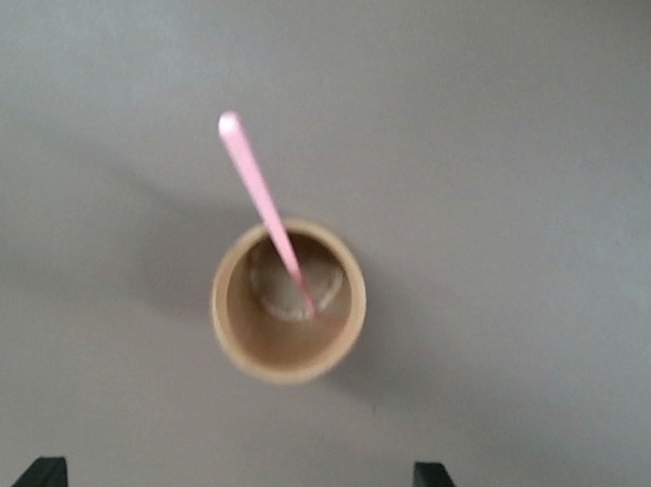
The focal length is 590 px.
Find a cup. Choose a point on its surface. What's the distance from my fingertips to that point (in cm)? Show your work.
Where the fingertips would meet: pixel (246, 475), depth ≈ 16.4 cm
Cup: pixel (269, 335), depth ≈ 38.0 cm
Forward = object depth − fingertip depth = 38.0 − 16.4 = 21.6 cm
Right of the fingertips ≈ 0.1 cm
Down from the fingertips ≈ -1.2 cm
Distance = √(forward² + right² + down²) = √(21.6² + 0.1² + (-1.2)²) = 21.6 cm
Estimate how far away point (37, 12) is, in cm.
41.3
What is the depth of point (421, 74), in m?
0.402
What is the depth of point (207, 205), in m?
0.423
